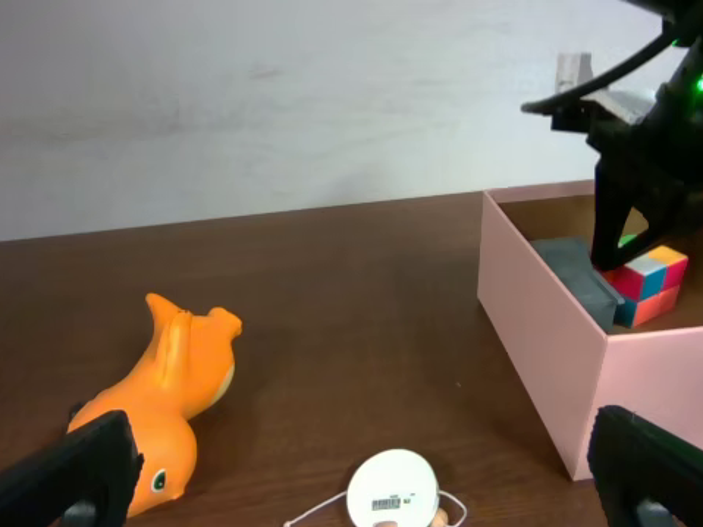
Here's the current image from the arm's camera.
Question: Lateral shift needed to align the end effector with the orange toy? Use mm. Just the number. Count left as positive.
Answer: +112

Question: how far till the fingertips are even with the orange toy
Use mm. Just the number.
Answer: 149

